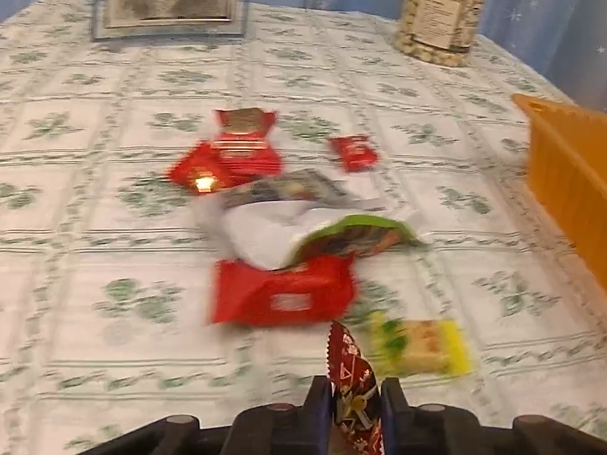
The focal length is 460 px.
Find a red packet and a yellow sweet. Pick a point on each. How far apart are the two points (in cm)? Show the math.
Red packet: pixel (285, 294), depth ≈ 18.9 cm
Yellow sweet: pixel (423, 348), depth ≈ 19.7 cm
Offset across the image ≈ 6.3 cm
Depth offset = 19.7 - 18.9 = 0.8 cm
Total distance = √(offset across the image² + depth offset²) = √(6.3² + 0.8²) = 6.4 cm
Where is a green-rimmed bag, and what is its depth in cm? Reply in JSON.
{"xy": [309, 238], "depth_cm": 18.7}
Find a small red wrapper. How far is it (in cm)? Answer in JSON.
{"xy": [355, 391], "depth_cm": 14.1}
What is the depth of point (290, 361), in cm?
19.1
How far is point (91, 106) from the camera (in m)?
0.305
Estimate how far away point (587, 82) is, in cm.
85.4
